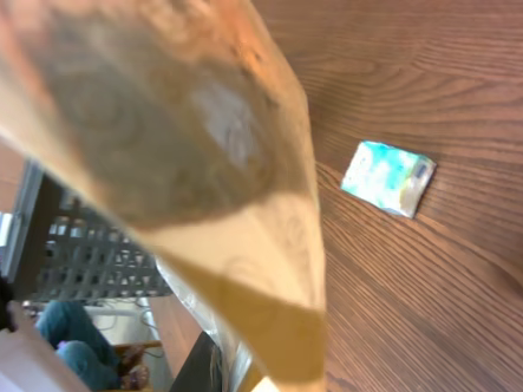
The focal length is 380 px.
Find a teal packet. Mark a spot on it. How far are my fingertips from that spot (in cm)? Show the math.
Where the fingertips would meet: pixel (243, 351), depth: about 9.5 cm
Teal packet: pixel (387, 176), depth: about 33.7 cm
Ahead = object depth - fingertip depth = 33.7 - 9.5 = 24.2 cm
Right of the fingertips: about 12.6 cm
Down from the fingertips: about -6.5 cm
Straight-line distance = sqrt(ahead^2 + right^2 + down^2) = sqrt(24.2^2 + 12.6^2 + (-6.5)^2) = 28.0 cm
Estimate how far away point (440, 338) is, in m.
0.293
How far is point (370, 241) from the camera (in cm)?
36.8
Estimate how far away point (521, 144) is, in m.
0.278
